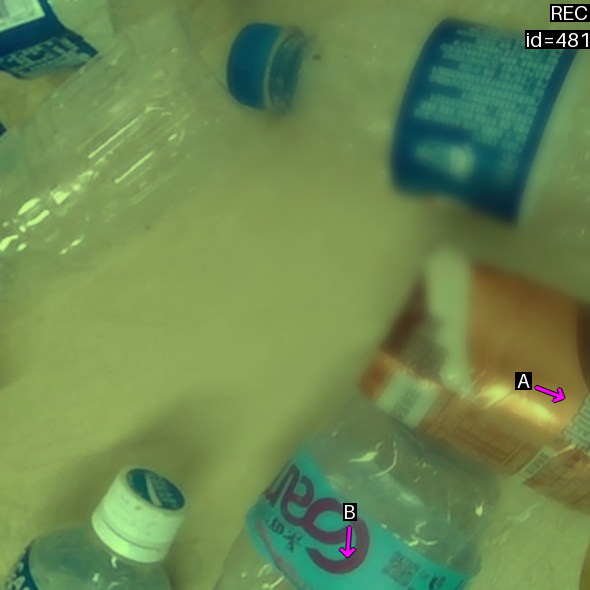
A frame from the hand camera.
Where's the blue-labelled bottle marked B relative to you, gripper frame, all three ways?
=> Right by 2.6 centimetres, down by 8.4 centimetres, forward by 7.7 centimetres
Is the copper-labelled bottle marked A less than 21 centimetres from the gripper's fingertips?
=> Yes
